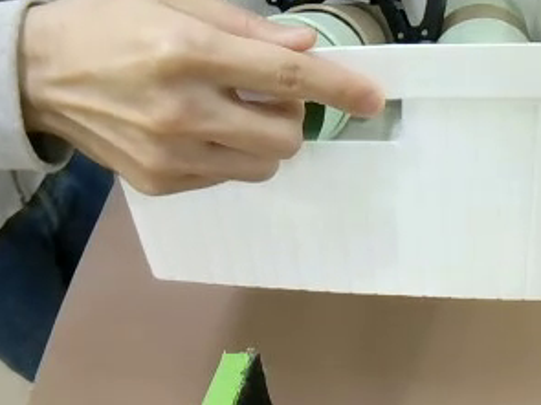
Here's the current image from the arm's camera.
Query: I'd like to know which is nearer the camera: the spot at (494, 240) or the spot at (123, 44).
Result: the spot at (123, 44)
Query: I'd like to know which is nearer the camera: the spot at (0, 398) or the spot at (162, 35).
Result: the spot at (162, 35)
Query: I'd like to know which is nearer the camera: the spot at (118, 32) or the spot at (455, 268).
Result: the spot at (118, 32)
